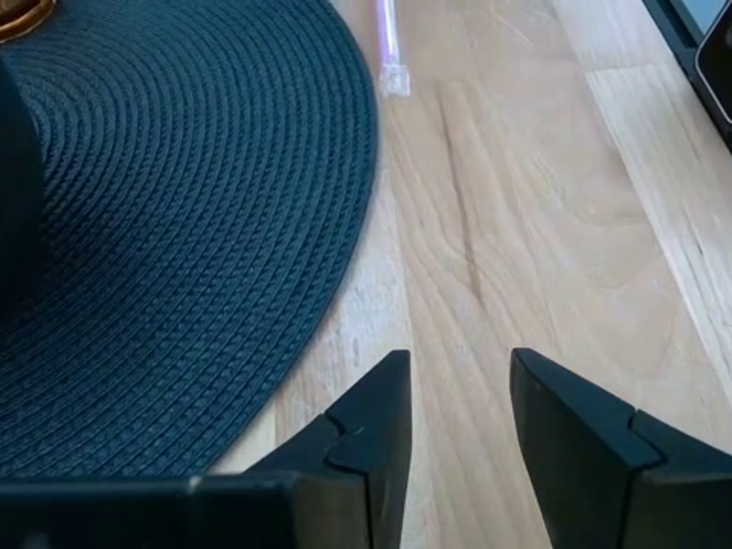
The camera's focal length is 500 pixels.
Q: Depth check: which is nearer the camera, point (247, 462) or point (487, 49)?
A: point (247, 462)
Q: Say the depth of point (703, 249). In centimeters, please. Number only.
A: 16.8
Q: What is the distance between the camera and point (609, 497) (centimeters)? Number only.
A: 6.0
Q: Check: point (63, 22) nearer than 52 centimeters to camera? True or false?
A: true
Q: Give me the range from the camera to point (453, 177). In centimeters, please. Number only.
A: 19.7
